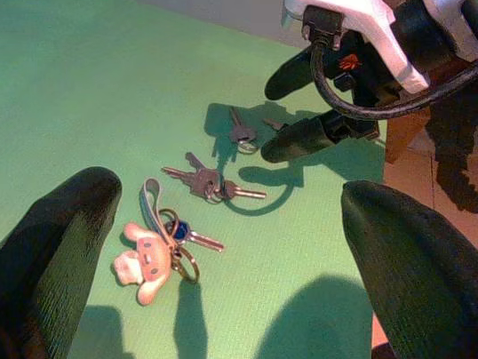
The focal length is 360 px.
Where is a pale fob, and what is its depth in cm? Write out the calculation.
Position in the image: (145, 267)
Edge pixels: (120, 256), (168, 277)
Size in pixels = √((168 - 120)² + (277 - 256)²) = 52 px
True size ≈ 3.4 cm
Distance = focal length · true size / size in pixels = 360 · 3.4 / 52 = 23.5 cm
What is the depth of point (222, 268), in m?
0.259
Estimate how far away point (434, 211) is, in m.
0.078
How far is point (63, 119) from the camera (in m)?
0.332
